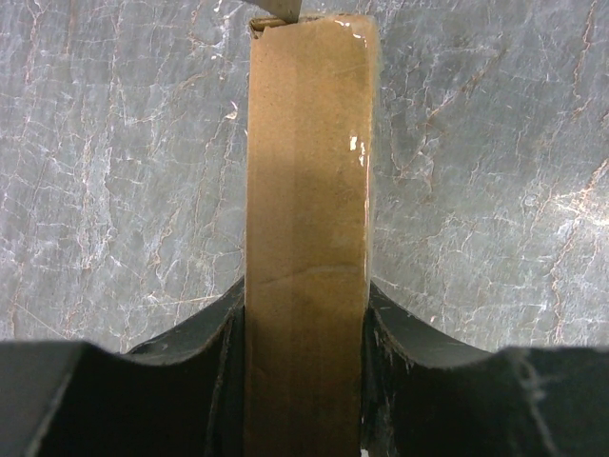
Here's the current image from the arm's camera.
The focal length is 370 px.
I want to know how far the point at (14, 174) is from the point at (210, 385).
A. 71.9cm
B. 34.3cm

B

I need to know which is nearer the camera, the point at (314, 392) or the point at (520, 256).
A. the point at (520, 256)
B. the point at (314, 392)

B

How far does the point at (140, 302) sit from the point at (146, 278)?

1.9cm

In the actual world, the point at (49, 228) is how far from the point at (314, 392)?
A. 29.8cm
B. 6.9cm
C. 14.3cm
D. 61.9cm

A

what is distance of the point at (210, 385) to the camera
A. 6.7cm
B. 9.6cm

A

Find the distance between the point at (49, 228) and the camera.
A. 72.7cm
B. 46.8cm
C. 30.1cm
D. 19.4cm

C

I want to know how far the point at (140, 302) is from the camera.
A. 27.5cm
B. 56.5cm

A

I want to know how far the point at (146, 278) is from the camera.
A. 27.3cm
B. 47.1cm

A

